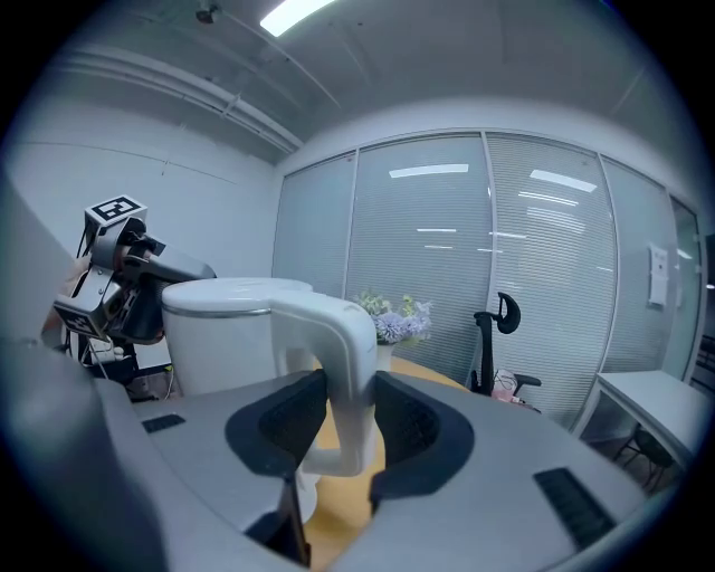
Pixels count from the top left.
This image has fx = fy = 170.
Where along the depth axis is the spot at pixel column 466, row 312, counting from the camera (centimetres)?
100.2cm.
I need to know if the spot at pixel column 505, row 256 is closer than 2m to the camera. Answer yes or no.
Yes.
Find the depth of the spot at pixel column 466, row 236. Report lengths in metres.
0.989m.
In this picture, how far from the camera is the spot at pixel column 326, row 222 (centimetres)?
153.8cm.
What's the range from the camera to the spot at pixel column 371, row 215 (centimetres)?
132.2cm.
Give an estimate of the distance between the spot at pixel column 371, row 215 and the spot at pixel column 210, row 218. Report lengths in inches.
65.6in.
